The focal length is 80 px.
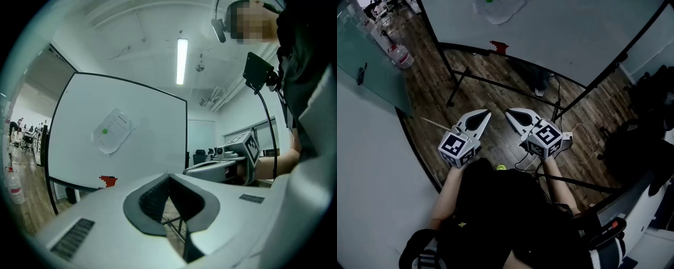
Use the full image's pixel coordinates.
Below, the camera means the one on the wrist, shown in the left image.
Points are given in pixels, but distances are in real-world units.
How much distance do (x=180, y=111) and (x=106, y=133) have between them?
2.154 ft

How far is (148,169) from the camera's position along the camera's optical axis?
1.795 ft

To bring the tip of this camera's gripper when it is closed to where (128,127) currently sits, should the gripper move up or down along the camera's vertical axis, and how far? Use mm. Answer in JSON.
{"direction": "up", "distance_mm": 102}

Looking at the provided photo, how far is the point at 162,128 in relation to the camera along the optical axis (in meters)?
0.644

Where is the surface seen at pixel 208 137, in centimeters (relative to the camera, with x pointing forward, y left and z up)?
(327.4, -176.5, -13.3)

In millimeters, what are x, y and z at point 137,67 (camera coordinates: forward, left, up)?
(2211, 1088, 2348)

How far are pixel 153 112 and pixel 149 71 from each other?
110.17 inches

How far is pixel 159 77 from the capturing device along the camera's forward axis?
2.652m

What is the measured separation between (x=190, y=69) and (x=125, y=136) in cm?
281.5

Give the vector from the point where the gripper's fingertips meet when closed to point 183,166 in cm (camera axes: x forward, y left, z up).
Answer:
(58.6, -12.9, -24.7)

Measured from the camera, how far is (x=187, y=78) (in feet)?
7.987

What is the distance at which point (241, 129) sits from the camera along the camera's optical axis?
224.6 cm

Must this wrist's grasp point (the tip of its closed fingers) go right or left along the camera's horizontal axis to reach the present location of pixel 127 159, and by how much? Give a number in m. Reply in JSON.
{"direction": "left", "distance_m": 0.280}

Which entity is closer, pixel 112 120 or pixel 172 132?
pixel 112 120

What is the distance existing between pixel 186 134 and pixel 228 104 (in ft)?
11.237

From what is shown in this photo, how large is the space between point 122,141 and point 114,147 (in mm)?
62

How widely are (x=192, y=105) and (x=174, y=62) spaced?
1.984 metres

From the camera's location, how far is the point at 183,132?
0.751 metres

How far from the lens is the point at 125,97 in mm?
532

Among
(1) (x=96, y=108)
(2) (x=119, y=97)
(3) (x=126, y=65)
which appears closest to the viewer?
(1) (x=96, y=108)

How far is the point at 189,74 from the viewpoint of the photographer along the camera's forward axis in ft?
7.523

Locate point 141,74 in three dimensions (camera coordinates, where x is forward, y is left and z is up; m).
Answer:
(2.502, 0.988, 2.278)

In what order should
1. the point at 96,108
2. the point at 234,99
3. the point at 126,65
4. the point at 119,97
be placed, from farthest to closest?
1. the point at 234,99
2. the point at 126,65
3. the point at 119,97
4. the point at 96,108

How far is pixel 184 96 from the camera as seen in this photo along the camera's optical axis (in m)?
3.360

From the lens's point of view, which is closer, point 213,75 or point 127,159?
point 127,159

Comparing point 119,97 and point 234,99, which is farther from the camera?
point 234,99

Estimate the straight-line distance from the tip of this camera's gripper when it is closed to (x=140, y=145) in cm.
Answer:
48.0
